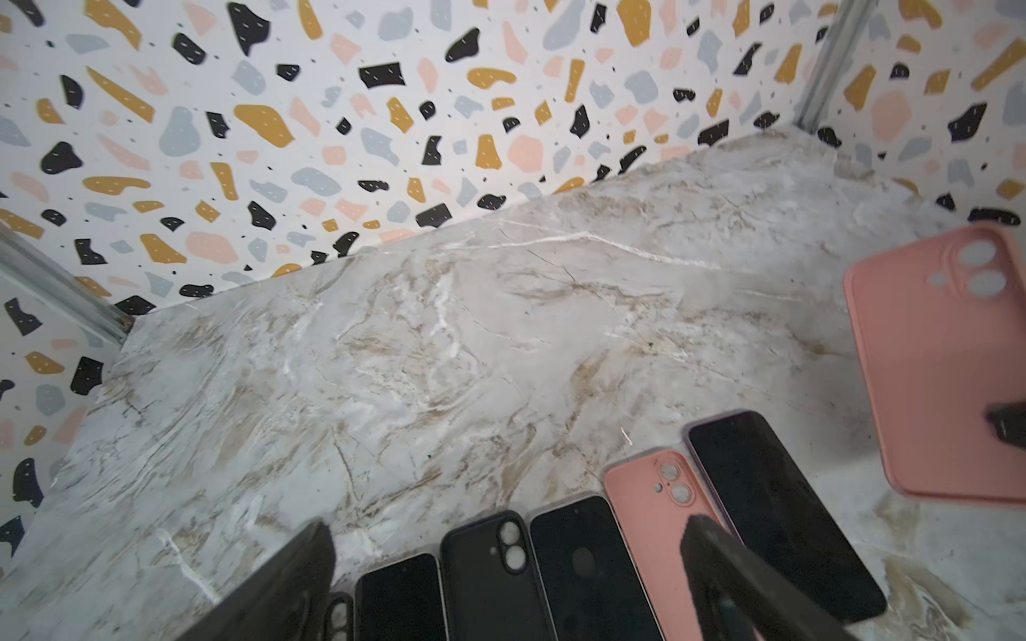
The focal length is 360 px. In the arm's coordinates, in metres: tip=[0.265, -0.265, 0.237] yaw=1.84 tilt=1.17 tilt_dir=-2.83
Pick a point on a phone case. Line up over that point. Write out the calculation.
Phone case: pixel (493, 597)
Where the gripper would land: (535, 622)
Gap right in the picture ≈ -0.032 m
Gap up in the picture ≈ 0.015 m
Picture right, in the arm's axes = (cos(yaw), sin(yaw)) = (cos(1.84), sin(1.84)) = (-0.266, 0.964)
Picture up, in the arm's axes = (-sin(yaw), cos(yaw)) = (-0.964, -0.266)
Move = gap right * picture right + gap up * picture up = -0.032 * (-0.266, 0.964) + 0.015 * (-0.964, -0.266) = (-0.006, -0.035) m
New position = tip + move = (0.265, -0.265) + (-0.006, -0.035) = (0.259, -0.300) m
Length of the move = sqrt((-0.006)^2 + (-0.035)^2) = 0.036 m
Lined up already (within 0.02 m)? 0.036 >= 0.02, so no
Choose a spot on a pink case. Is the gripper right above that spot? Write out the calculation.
Pink case: pixel (931, 326)
Where the gripper would land: (535, 622)
Gap right in the picture ≈ 0.261 m
Gap up in the picture ≈ 0.126 m
Picture right, in the arm's axes = (cos(yaw), sin(yaw)) = (cos(1.84), sin(1.84)) = (-0.266, 0.964)
Picture up, in the arm's axes = (-sin(yaw), cos(yaw)) = (-0.964, -0.266)
Move = gap right * picture right + gap up * picture up = 0.261 * (-0.266, 0.964) + 0.126 * (-0.964, -0.266) = (-0.191, 0.218) m
New position = tip + move = (0.265, -0.265) + (-0.191, 0.218) = (0.074, -0.047) m
Length of the move = sqrt((-0.191)^2 + 0.218^2) = 0.290 m
Lined up (within 0.02 m)? 0.290 >= 0.02, so no
